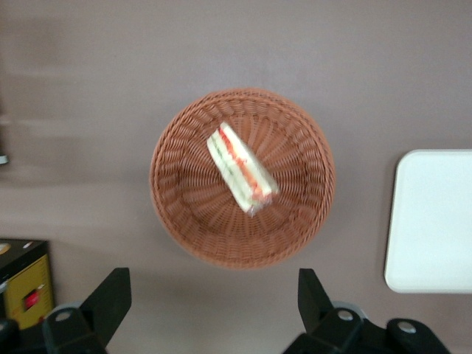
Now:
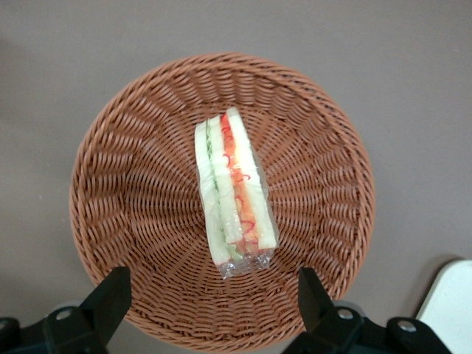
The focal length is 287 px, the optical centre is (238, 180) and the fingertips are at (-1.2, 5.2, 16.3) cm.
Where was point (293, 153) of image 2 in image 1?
[269, 133]
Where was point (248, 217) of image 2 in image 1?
[252, 182]
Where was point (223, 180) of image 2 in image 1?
[233, 167]
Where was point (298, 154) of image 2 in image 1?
[273, 132]
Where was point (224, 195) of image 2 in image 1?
[236, 176]
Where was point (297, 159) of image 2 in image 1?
[274, 135]
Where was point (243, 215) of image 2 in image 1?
[249, 182]
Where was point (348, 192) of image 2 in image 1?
[311, 142]
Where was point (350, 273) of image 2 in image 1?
[330, 190]
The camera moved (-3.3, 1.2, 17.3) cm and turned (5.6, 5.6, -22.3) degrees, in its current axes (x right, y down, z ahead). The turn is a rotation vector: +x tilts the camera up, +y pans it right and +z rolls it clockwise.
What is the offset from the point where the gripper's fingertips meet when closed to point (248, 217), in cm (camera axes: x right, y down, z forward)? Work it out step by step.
In image 1: (252, 182)
Lens distortion: small, but the parallax is too slight for a reliable depth
Depth by eye ≈ 20.5 cm
Right of the camera = (x - centre x) × depth / focal length = (248 - 238) × 20.5 / 287 = 0.7 cm
Down from the camera = (y - centre y) × depth / focal length = (217 - 180) × 20.5 / 287 = 2.6 cm
Offset = (right, down, depth) - fingertips = (0.7, 2.6, 20.5) - (-1.2, 5.2, 16.3) = (1.9, -2.6, 4.2) cm
Between the fingers? no
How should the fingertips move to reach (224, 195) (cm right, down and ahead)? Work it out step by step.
In image 1: (236, 176)
Lens distortion: small, but the parallax is too slight for a reliable depth
Depth by eye ≈ 21.5 cm
Right of the camera = (x - centre x) × depth / focal length = (224 - 238) × 21.5 / 287 = -1.0 cm
Down from the camera = (y - centre y) × depth / focal length = (195 - 180) × 21.5 / 287 = 1.1 cm
Offset = (right, down, depth) - fingertips = (-1.0, 1.1, 21.5) - (-1.2, 5.2, 16.3) = (0.2, -4.1, 5.2) cm
Between the fingers? no
